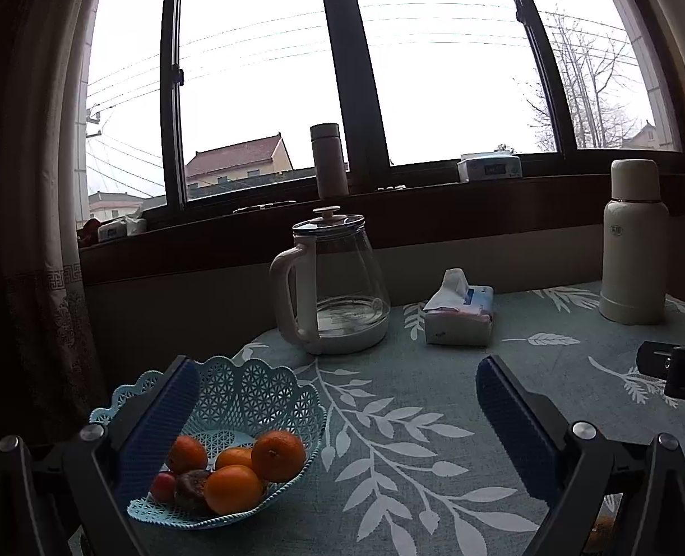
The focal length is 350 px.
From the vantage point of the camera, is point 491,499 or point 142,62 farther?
point 142,62

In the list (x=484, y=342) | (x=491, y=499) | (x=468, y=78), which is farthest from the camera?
(x=468, y=78)

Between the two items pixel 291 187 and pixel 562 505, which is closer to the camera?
pixel 562 505

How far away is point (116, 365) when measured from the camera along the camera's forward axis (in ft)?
2.769

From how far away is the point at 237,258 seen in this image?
74.1cm

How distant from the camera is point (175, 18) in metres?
0.768

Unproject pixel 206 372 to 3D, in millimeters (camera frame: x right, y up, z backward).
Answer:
(-146, -103, -342)

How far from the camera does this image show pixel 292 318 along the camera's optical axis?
45.2 centimetres

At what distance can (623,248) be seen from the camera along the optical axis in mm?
383

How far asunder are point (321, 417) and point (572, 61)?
42.20 inches

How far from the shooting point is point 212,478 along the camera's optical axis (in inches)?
7.66

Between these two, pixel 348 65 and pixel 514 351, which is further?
pixel 348 65

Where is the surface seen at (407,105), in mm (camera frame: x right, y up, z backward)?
(169, 439, -792)

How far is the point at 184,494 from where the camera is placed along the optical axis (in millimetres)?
195

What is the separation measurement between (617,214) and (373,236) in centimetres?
47.0

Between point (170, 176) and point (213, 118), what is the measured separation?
0.205 m

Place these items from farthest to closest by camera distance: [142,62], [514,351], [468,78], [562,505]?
[142,62], [468,78], [514,351], [562,505]

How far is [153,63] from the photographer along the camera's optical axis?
2.703ft

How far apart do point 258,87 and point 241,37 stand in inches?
7.54

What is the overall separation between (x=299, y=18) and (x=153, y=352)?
101.6cm

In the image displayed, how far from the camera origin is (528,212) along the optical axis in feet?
2.134

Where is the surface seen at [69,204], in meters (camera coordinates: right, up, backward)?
(-0.740, 0.190, -0.704)

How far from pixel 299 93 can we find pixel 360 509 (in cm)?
90.5
